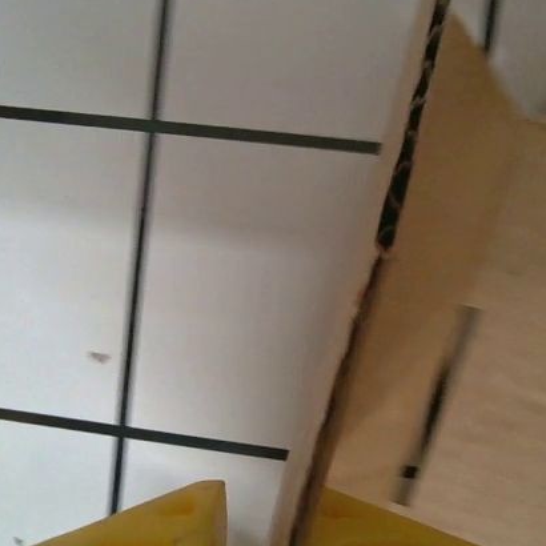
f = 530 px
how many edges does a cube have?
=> twelve edges
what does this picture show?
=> a close-up of brown corrugated cardboard over white tiles with dark grout lines, with yellow gripper fingers at the bottom edge.
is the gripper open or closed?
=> it looks open, with its two yellow fingers apart.
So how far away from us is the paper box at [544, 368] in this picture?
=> 16.1 centimetres
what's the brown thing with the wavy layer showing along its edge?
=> a piece of cardboard, maybe a box
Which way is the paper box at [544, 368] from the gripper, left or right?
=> right
